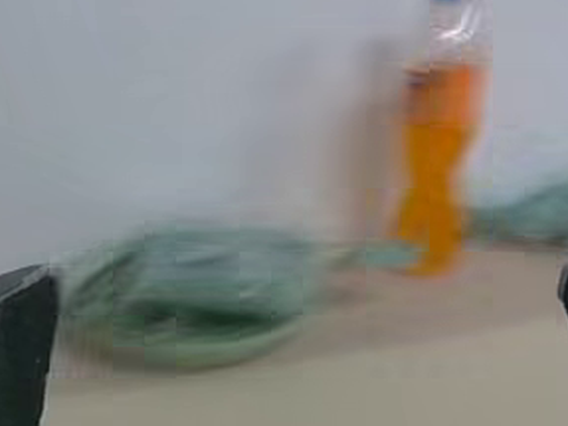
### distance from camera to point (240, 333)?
Relative to the camera, point (240, 333) sits at a depth of 0.527 metres.

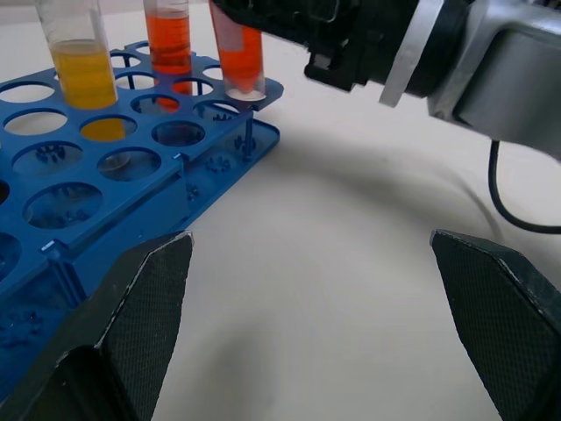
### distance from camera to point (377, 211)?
Relative to the camera, point (377, 211) sits at a depth of 0.231 metres.

